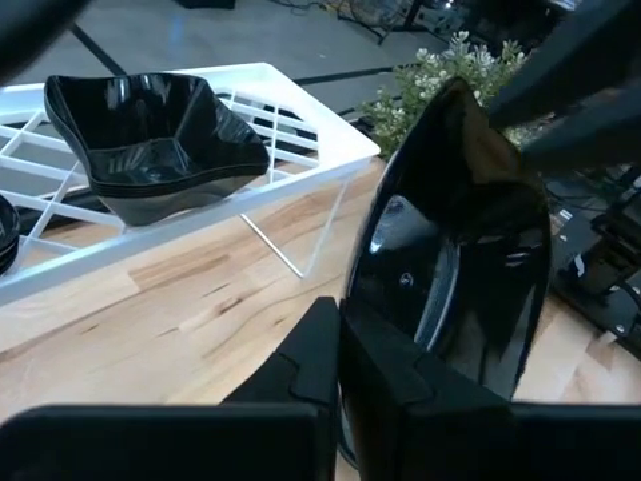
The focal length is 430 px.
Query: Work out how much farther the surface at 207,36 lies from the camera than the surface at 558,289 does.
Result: It's 2332 millimetres farther away.
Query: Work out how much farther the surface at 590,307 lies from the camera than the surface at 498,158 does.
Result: It's 374 millimetres farther away.
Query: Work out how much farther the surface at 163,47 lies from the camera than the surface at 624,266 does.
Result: It's 2075 millimetres farther away.
